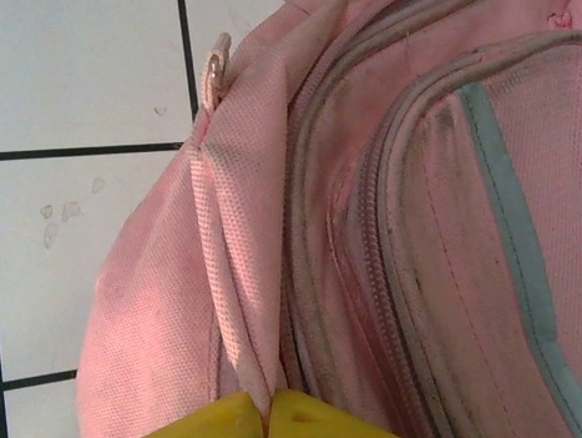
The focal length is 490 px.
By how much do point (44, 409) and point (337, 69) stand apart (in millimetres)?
182

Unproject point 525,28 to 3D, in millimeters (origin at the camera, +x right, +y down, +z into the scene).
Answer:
(87, -71, 192)

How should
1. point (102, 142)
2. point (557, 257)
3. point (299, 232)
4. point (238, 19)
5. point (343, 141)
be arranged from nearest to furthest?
1. point (299, 232)
2. point (343, 141)
3. point (557, 257)
4. point (102, 142)
5. point (238, 19)

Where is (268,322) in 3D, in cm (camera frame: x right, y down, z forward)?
(-0.4, 1.9, 9.0)

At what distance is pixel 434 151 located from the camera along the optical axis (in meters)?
0.140

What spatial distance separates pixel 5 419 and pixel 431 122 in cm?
20.1

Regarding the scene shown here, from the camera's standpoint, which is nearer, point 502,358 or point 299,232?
point 299,232

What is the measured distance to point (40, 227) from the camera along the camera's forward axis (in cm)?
21.1

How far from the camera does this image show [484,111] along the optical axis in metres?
0.154

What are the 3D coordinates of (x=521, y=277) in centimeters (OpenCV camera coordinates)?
(6.9, 1.8, 15.3)

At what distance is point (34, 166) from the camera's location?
0.700 ft

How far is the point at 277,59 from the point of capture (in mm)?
121

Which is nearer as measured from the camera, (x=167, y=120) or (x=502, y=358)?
(x=502, y=358)

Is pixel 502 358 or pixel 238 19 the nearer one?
pixel 502 358

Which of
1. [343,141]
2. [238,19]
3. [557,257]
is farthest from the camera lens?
[238,19]

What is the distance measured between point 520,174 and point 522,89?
2.8cm

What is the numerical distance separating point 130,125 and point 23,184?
5.6cm

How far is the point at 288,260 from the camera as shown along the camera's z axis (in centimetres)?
10.8

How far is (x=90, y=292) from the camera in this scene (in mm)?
214

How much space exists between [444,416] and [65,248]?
16.9 cm

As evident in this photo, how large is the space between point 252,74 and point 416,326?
0.072m

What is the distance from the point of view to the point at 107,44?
23.3cm

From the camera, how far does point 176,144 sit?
9.39 inches
